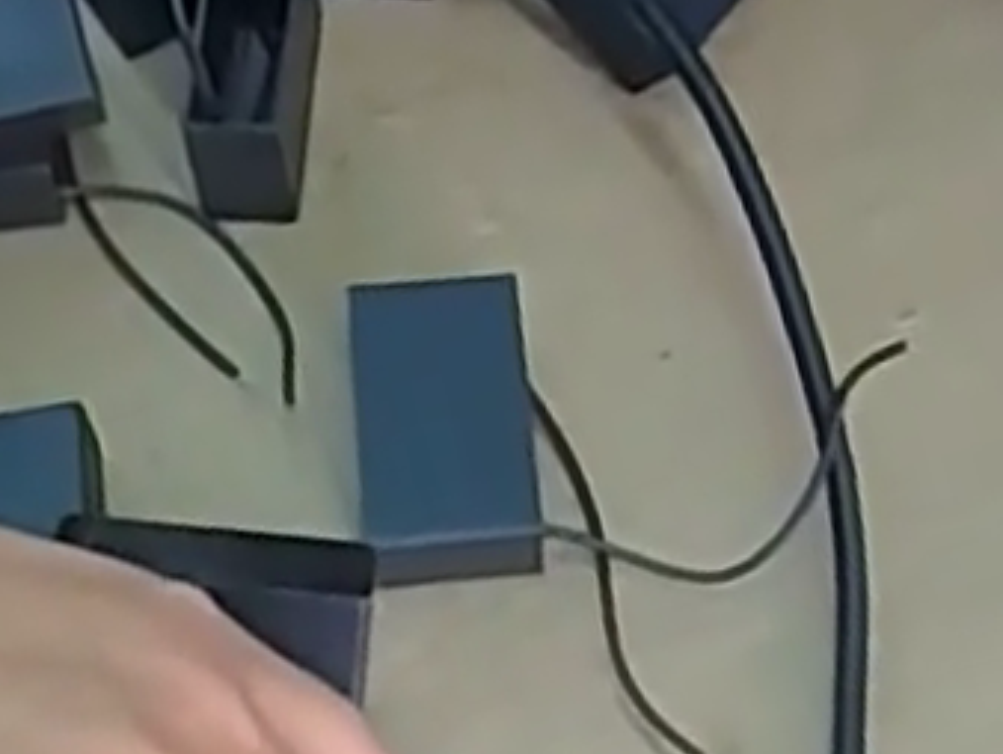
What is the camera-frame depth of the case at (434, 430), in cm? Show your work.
Edges: (432, 279), (459, 579)
Physical span across the view: about 4.9 cm
Span in the image = sqrt((459 - 432)^2 + (579 - 279)^2) = 301 px
Focal length: about 2000 px
Distance from the camera = focal length * physical span / span in the image = 2000 * 4.9 / 301 = 32.6 cm
